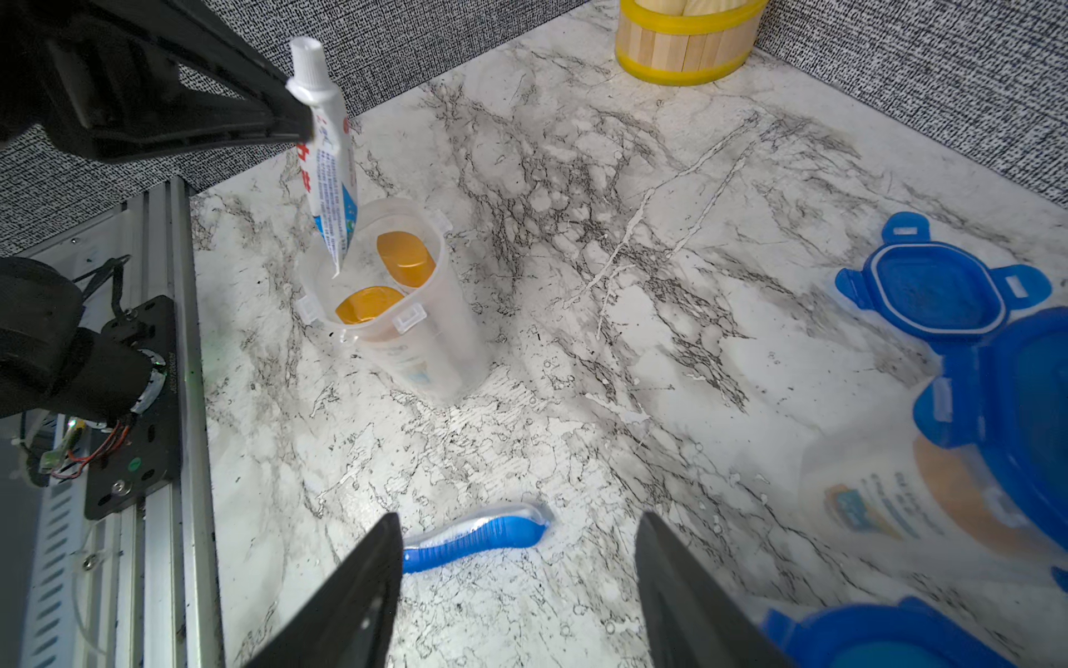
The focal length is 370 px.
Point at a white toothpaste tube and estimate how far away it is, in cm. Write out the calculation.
Position in the image: (327, 173)
Edges: (300, 159), (352, 150)
Apparent size = sqrt((352 - 300)^2 + (159 - 150)^2) = 53 px
Actual size: about 2.2 cm
Distance from the camera = focal length * actual size / apparent size = 370 * 2.2 / 53 = 15.4 cm
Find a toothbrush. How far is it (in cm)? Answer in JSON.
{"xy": [480, 535], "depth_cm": 24.7}
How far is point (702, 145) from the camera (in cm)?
40.5
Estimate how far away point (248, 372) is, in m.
0.35
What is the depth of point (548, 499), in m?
0.26
